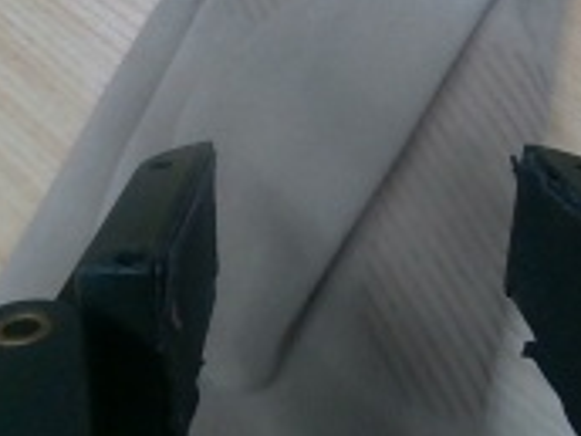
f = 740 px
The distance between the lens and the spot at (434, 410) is 10.7 cm.
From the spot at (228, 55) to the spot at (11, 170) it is 5.0 cm.
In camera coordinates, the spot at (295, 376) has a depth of 11.3 cm.
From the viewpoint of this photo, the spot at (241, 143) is 13.8 cm away.
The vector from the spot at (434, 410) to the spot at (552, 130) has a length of 7.2 cm.
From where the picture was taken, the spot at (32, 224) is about 13.9 cm away.
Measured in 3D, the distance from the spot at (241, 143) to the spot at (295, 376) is 4.7 cm.
